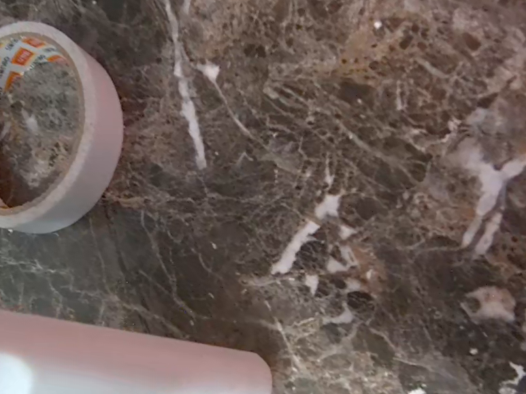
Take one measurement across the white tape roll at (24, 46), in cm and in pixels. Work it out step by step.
True span ≈ 8.8 cm
Opposite edges: (10, 229), (50, 26)
Span in the image = sqrt((50 - 10)^2 + (229 - 26)^2) = 207 px
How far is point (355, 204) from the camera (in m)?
0.182
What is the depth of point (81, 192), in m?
0.207
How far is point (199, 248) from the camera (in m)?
0.202
